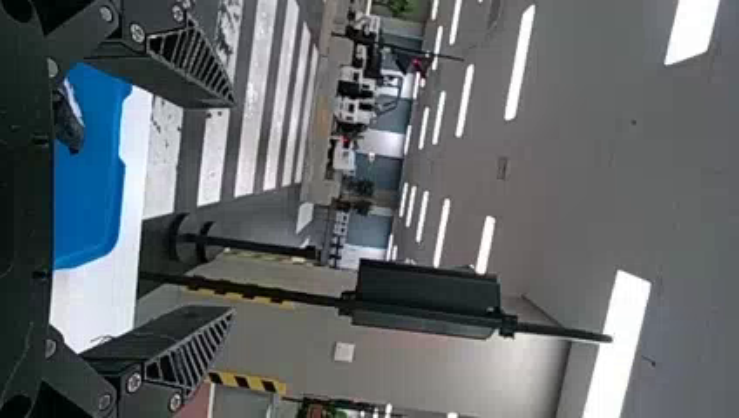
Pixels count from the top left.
> Work out how far point (x=488, y=121) is from the camera's viewpoint. Answer in feet. Leave out the unit.
17.5
> What is the distance between the camera and point (x=406, y=276)? Answer in feet. Leave out the unit.
6.1
> Compute the depth of point (x=321, y=68) in camera coordinates. Answer in feet. Leave out the unit.
23.1
> which is nearer, point (x=391, y=373) or point (x=452, y=232)
point (x=391, y=373)
> Depth of point (x=530, y=70) from the viewer? Answer in feet. Leave out the unit.
13.7
> How far away does point (x=321, y=51) sit from the point where this was shot? Answer in feet. Leave out the unit.
21.5
